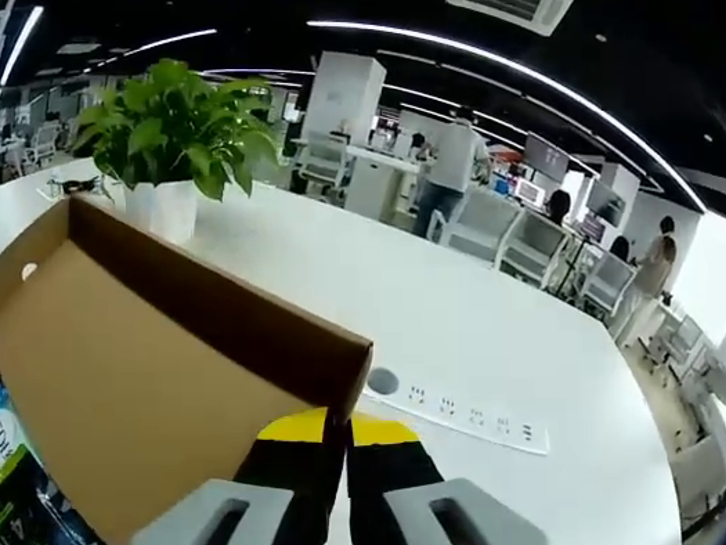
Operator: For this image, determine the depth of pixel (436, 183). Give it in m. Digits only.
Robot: 2.36
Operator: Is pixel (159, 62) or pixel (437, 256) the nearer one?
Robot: pixel (159, 62)
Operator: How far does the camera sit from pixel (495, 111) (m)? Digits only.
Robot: 4.78
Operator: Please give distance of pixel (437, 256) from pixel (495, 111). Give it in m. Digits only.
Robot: 5.74
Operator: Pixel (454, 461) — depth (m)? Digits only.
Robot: 0.25
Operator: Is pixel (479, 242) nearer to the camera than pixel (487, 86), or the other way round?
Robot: pixel (479, 242)
